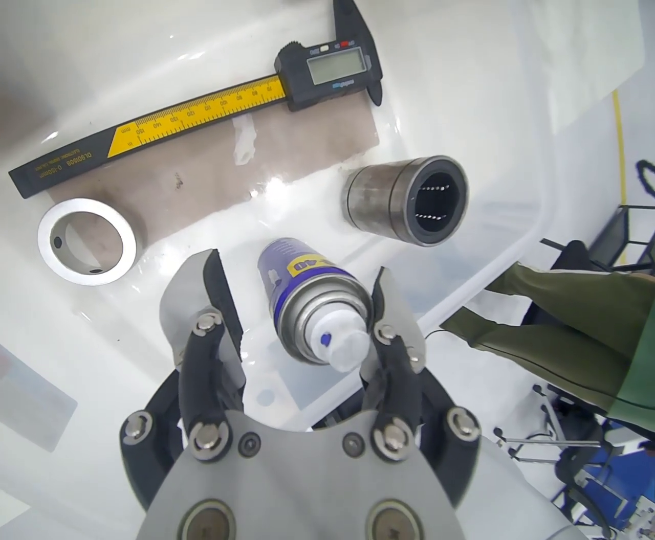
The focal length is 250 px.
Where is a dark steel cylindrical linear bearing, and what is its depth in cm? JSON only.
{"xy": [389, 200], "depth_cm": 14.0}
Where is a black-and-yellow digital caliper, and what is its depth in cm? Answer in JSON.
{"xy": [203, 111], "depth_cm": 14.0}
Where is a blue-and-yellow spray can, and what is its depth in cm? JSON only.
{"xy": [302, 300], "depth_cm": 10.1}
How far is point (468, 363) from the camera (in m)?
1.474
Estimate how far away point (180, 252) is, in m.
0.164
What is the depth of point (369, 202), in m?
0.159
